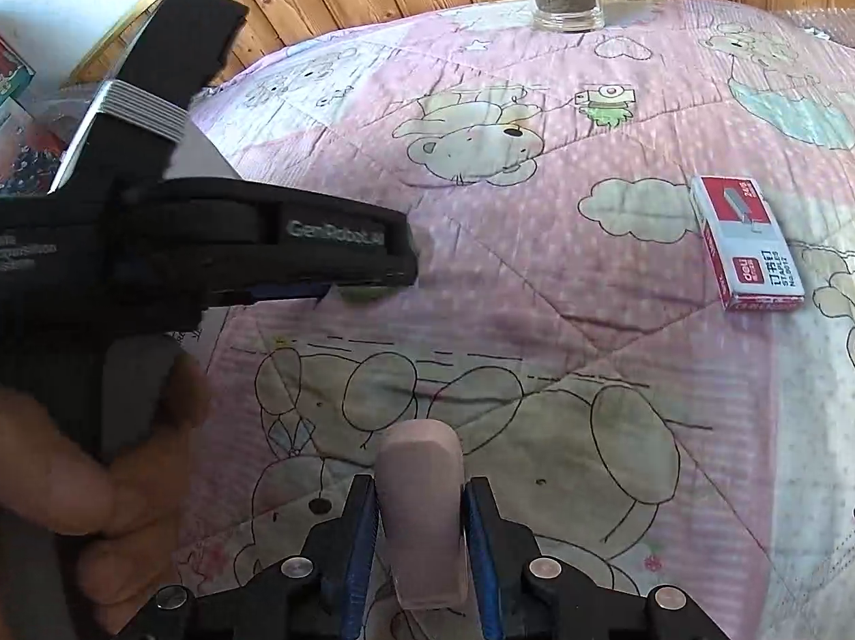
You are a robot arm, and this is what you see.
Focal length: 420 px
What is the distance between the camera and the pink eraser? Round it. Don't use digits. Eleven centimetres
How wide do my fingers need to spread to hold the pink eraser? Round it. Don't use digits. Two centimetres
